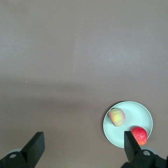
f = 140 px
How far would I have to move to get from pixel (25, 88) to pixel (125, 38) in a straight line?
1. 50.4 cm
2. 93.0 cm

1

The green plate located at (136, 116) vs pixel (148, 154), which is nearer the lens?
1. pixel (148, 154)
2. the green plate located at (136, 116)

1

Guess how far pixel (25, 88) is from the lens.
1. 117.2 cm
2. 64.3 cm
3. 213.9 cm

2

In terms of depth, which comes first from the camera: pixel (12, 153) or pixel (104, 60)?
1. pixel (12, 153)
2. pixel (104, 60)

1

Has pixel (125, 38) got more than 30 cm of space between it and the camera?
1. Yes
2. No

1

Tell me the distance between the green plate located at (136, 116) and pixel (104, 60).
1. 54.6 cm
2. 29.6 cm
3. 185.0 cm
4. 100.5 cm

2

